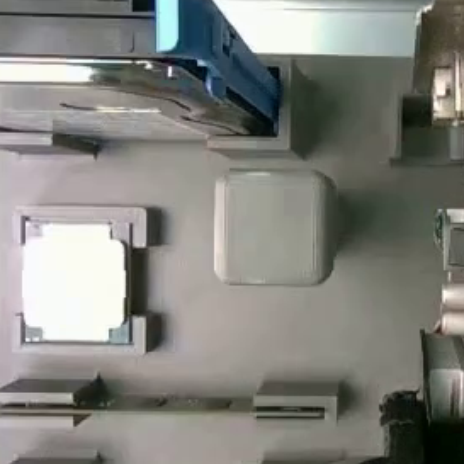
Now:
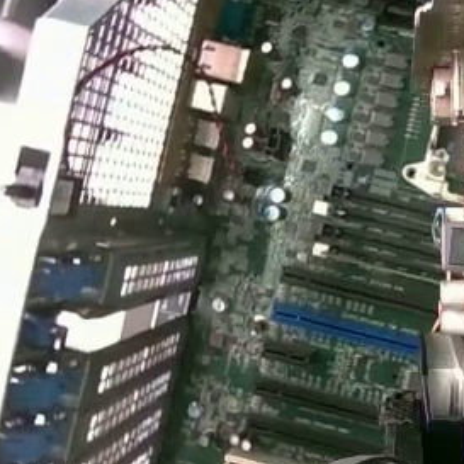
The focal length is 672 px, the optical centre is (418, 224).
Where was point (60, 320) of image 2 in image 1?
out of view
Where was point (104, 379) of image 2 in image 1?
out of view
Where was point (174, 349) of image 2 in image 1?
out of view
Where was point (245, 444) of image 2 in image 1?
out of view
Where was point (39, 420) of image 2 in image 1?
out of view
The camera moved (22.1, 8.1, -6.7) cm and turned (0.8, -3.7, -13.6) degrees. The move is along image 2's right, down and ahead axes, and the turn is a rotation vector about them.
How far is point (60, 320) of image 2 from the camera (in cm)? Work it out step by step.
Same point in image 1: out of view, so can't triangulate
Depth ≈ 25.0 cm
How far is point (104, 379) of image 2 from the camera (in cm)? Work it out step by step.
Same point in image 1: out of view, so can't triangulate
Depth ≈ 26.8 cm
